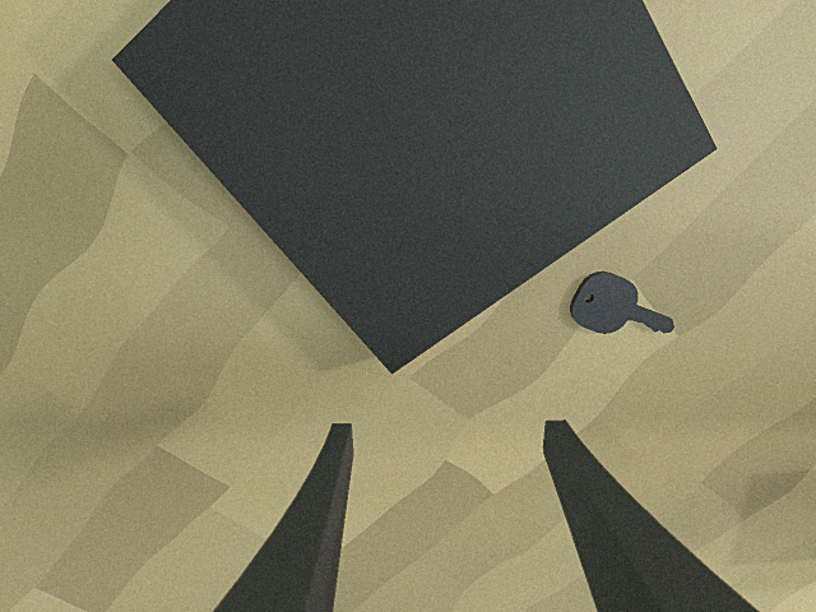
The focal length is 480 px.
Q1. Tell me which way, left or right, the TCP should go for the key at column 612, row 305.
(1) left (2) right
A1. (2)

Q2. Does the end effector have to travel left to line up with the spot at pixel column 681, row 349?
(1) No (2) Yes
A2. (1)

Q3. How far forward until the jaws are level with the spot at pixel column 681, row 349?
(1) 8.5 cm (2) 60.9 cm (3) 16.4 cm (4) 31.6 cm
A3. (1)

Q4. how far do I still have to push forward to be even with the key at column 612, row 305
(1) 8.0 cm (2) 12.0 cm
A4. (1)

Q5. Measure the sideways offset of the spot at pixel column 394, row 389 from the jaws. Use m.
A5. Left 0.018 m.

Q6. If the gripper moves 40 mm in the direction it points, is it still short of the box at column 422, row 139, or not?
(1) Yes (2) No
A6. (1)

